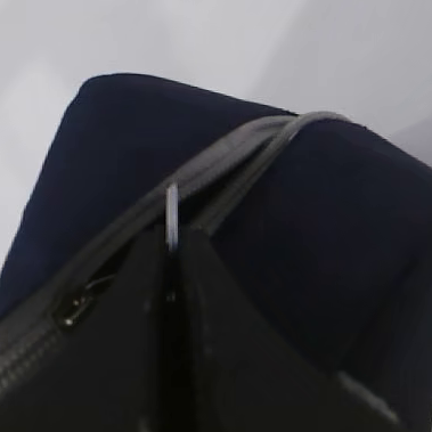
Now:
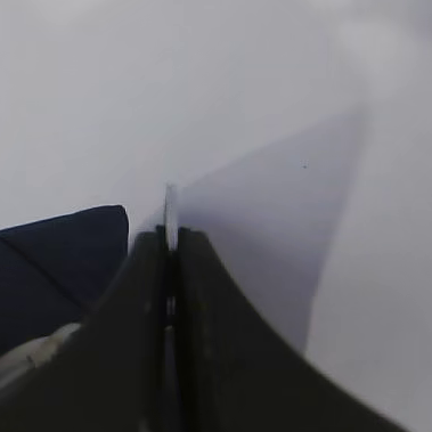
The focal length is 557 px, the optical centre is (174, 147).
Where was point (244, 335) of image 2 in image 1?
on the gripper
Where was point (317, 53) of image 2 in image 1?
[427, 94]
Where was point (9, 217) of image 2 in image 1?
hidden
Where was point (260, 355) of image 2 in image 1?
on the gripper
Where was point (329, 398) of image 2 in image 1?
on the gripper
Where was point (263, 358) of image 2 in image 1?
on the gripper
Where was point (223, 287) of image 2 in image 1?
on the gripper
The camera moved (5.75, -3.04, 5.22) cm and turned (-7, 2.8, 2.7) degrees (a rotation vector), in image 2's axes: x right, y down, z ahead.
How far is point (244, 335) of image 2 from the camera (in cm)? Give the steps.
Match in image 1: it moves with the camera, so can't triangulate
Depth ≈ 7.8 cm
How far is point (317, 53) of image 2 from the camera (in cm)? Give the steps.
Match in image 1: (427, 94)
Lens distortion: small
Without the rotation = (427, 94) rotated by (7, -2.8, -2.7) degrees = (395, 15)
Shift in x = 395 - 317 = 78 px
Pixels from centre = 395 - 174 = 221 px
Depth = (focal length · move right - pixels from centre · move ahead) / shift = (557 · 5.75 - 221 · 5.22) / 78 = (3202.75 - 1153.62) / 78 = 2049.13 / 78 = 26.3 cm
